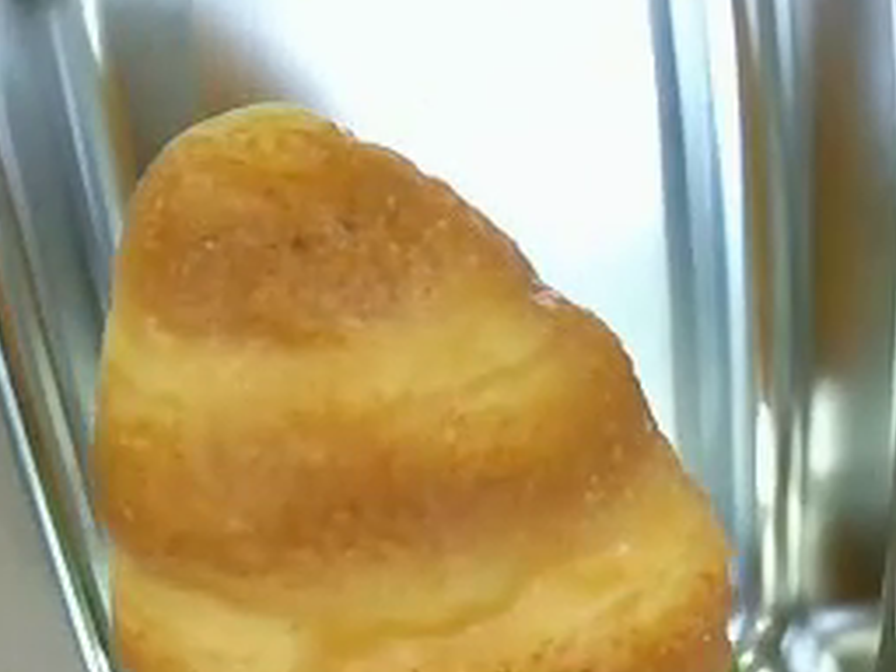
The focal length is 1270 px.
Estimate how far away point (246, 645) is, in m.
0.100
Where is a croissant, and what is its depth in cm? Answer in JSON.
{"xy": [404, 638], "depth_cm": 9.8}
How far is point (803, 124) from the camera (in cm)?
19.1
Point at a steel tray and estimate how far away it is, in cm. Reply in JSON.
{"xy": [834, 218], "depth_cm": 18.9}
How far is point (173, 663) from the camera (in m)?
0.104
